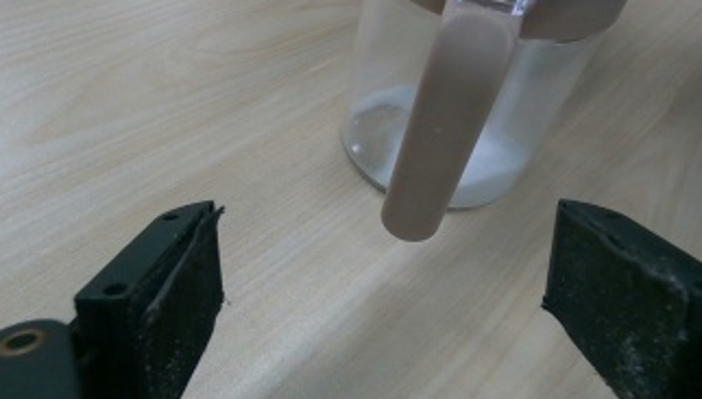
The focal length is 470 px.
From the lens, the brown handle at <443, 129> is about 0.12 m away.
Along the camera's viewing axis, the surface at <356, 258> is 0.17 m out.
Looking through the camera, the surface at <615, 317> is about 0.08 m away.
